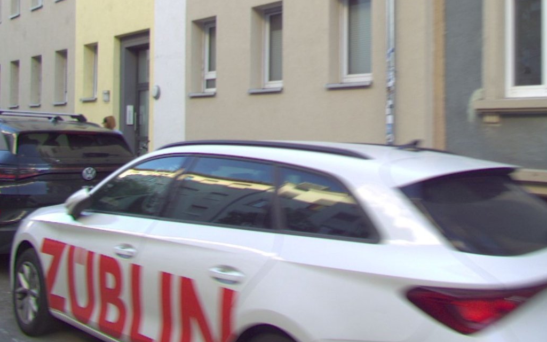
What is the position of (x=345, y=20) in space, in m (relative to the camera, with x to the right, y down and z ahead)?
(1.07, -2.19, 7.73)

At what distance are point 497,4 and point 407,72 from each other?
4.54 ft

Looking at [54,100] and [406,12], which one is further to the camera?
[54,100]

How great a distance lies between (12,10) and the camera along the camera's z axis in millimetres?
17745

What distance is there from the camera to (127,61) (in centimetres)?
1265

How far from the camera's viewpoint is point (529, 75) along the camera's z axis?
232 inches

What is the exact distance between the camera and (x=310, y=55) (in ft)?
26.0

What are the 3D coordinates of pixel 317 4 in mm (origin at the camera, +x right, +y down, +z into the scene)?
(659, -2412, 7748)

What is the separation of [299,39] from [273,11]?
1.11 metres

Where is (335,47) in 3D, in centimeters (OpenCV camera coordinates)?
(92, -177, 771)

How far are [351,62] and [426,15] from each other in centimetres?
169

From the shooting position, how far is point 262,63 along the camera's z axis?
29.9ft

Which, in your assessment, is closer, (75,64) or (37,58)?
(75,64)

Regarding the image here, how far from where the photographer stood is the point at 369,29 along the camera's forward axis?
757cm

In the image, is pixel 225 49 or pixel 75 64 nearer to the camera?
pixel 225 49

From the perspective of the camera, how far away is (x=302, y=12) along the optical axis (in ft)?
26.2

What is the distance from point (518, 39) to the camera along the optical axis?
5.95 m

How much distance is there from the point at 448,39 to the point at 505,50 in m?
0.77

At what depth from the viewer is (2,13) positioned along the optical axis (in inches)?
724

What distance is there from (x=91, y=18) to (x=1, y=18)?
7.65 meters

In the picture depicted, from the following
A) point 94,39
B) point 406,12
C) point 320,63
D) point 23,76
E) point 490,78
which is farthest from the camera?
point 23,76

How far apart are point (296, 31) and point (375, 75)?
1501 millimetres

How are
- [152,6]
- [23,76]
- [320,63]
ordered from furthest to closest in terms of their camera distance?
1. [23,76]
2. [152,6]
3. [320,63]
